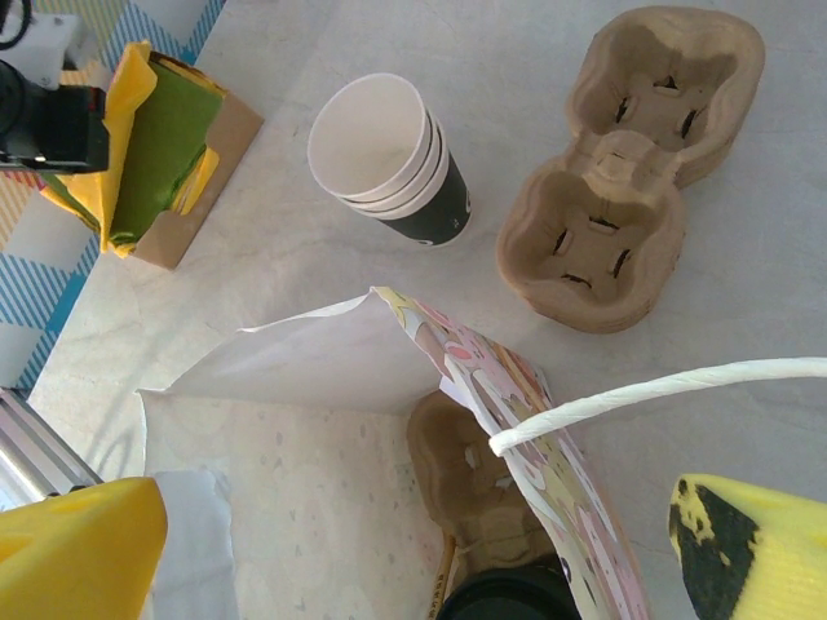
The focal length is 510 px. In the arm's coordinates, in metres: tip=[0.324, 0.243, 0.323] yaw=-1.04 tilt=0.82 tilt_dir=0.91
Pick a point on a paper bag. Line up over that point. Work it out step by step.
Paper bag: pixel (297, 362)
Where the gripper would land: (574, 470)
Gap right in the image ~ -0.088 m
Gap up in the image ~ 0.049 m
Image right, in the arm's axes = (cos(yaw), sin(yaw)) = (cos(-1.04), sin(-1.04)) = (0.506, -0.862)
Image up, in the arm's axes = (-sin(yaw), cos(yaw)) = (0.862, 0.506)
Move = gap right * image right + gap up * image up = -0.088 * (0.506, -0.862) + 0.049 * (0.862, 0.506) = (-0.002, 0.101) m
New position = tip + move = (0.324, 0.243) + (-0.002, 0.101) = (0.322, 0.344) m
Distance to move = sqrt((-0.002)**2 + 0.101**2) = 0.101 m
Lined up before moving (within 0.02 m)? 0.101 >= 0.02, so no
